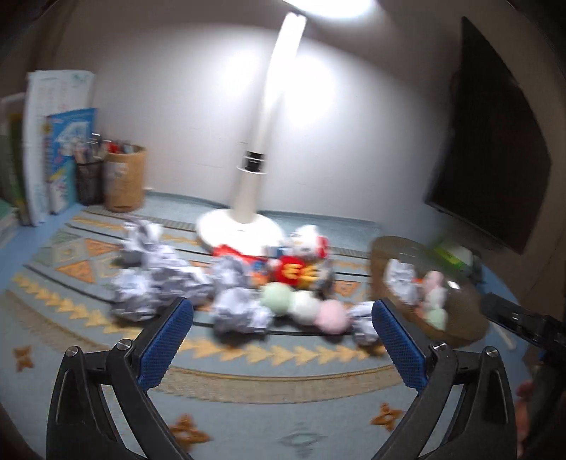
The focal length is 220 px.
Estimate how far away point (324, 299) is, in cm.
28.7
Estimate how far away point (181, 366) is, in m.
0.168
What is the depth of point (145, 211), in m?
0.383
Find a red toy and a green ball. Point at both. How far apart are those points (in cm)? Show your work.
Red toy: at (297, 272), depth ≈ 28.0 cm
Green ball: at (278, 295), depth ≈ 25.2 cm
Gap across the image ≈ 3.4 cm
Depth gap = 28.0 - 25.2 = 2.8 cm
Straight-line distance = √(gap across the image² + depth gap²) = √(3.4² + 2.8²) = 4.4 cm
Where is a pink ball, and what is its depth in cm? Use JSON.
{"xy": [333, 317], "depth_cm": 24.7}
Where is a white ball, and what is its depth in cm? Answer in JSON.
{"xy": [306, 306], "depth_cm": 25.0}
